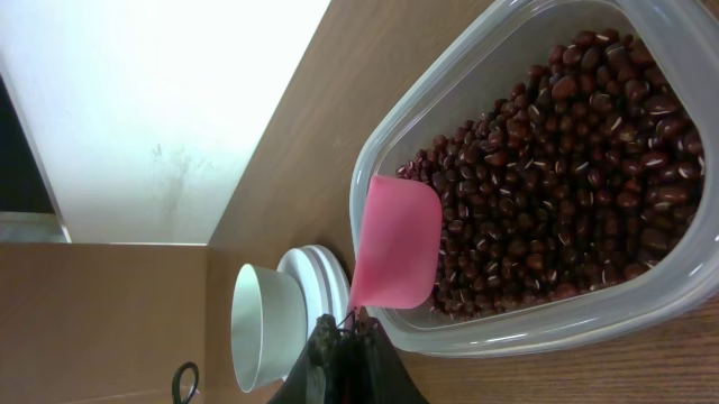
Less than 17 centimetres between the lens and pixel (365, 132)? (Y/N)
N
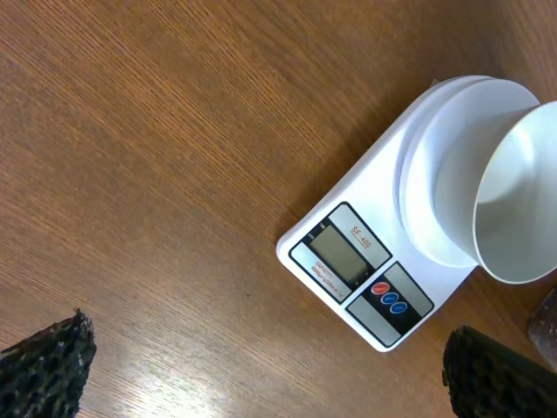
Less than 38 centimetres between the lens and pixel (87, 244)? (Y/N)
Y
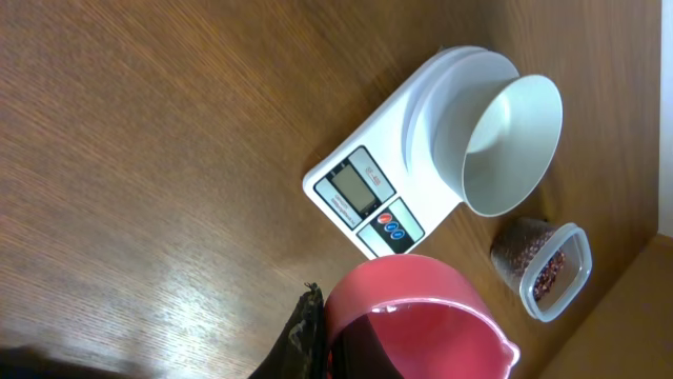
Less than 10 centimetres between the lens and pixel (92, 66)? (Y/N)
N
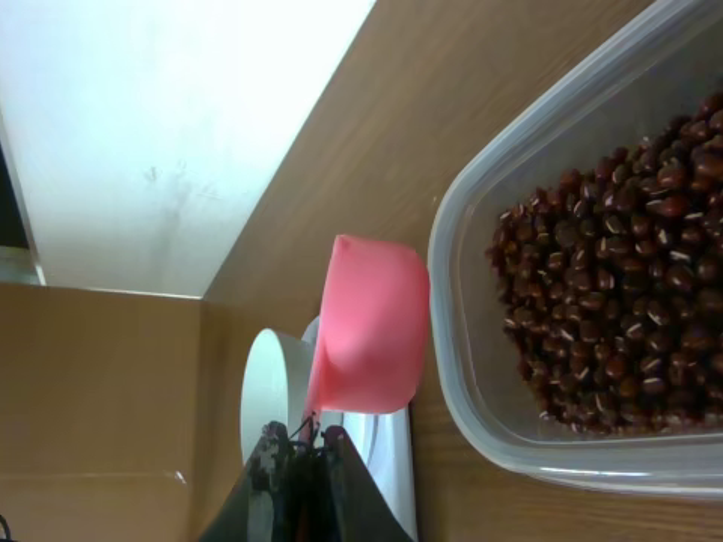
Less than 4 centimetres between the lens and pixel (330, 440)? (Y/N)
N
